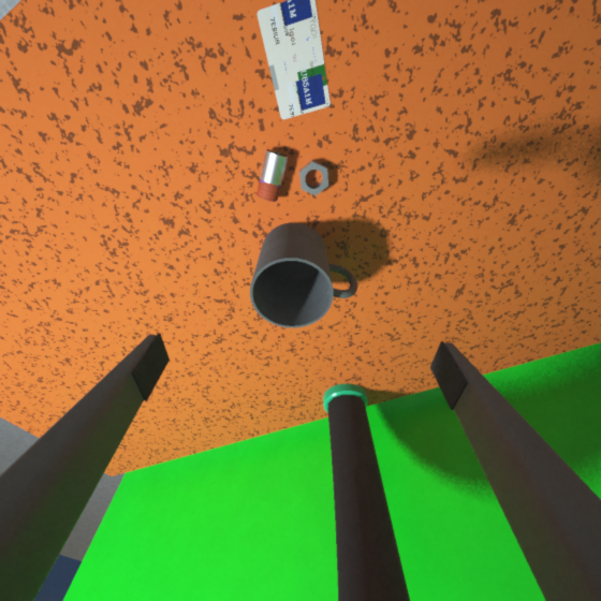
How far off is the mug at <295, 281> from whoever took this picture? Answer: 40.9 cm
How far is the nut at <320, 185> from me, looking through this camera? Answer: 32.5 cm
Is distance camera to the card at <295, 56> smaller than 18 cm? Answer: No
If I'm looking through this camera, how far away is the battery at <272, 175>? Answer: 30.7 cm
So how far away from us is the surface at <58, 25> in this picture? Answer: 25.8 cm
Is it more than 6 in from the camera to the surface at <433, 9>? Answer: Yes
